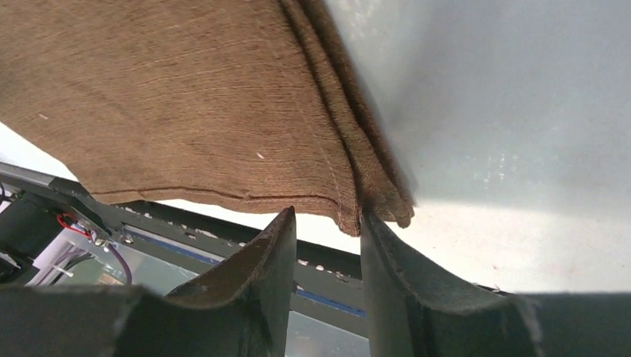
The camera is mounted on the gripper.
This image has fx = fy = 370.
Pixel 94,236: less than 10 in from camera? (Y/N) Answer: N
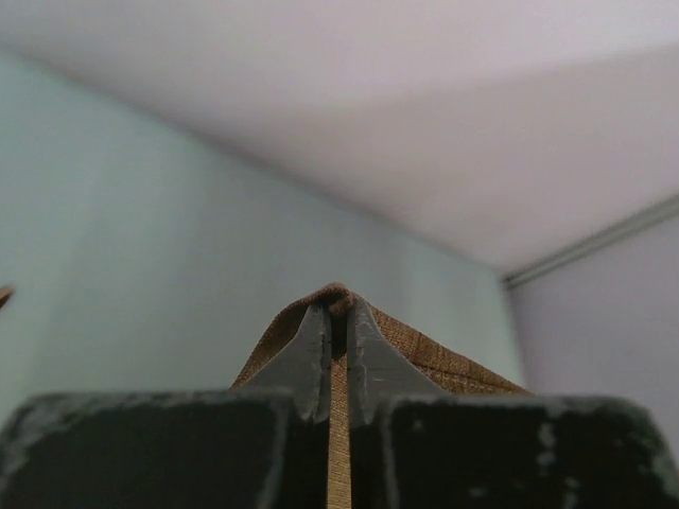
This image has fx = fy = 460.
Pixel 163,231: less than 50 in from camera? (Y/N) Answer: Y
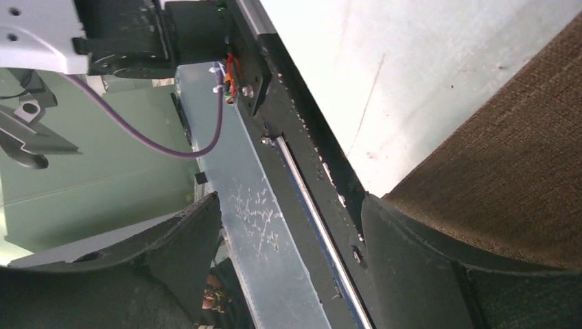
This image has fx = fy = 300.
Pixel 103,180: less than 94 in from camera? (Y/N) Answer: Y
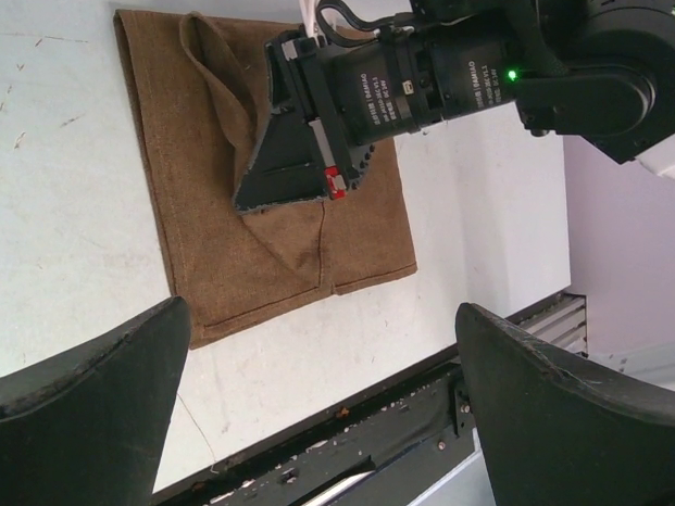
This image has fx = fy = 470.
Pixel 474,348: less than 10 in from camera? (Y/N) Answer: Y
